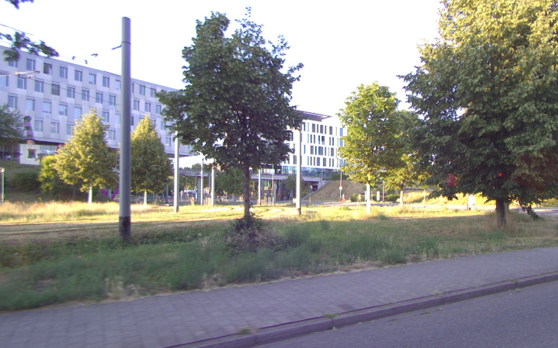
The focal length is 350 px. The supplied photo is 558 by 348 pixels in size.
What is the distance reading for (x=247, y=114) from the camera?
32.0 ft

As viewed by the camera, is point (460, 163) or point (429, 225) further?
point (429, 225)

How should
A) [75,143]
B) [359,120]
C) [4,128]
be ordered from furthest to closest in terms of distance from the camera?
[4,128]
[75,143]
[359,120]

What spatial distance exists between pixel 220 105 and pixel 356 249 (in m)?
4.20

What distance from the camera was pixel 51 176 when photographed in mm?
47182

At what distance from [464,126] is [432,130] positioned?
1.37m

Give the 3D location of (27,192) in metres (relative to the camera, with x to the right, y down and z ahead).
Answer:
(-33.19, 2.43, 48.48)

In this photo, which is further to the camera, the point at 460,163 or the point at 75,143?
the point at 75,143

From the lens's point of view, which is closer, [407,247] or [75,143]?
[407,247]

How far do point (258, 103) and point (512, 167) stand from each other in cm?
923

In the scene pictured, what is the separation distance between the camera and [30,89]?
7149 centimetres

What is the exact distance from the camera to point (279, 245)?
8.93m

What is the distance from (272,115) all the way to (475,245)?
6.27 m

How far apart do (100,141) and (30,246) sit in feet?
104

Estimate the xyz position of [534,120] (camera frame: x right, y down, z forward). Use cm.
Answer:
(908, -185, 1220)

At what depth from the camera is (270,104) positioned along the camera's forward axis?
29.9ft

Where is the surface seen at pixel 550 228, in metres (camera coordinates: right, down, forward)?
(11.35, 2.20, 14.15)

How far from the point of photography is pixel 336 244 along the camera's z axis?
9.26m

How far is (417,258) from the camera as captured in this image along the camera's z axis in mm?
7505

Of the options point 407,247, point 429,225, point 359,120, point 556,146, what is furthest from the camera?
point 359,120

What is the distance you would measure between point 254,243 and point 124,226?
4461 mm

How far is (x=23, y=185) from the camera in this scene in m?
49.2

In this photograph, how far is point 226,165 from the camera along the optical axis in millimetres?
8449
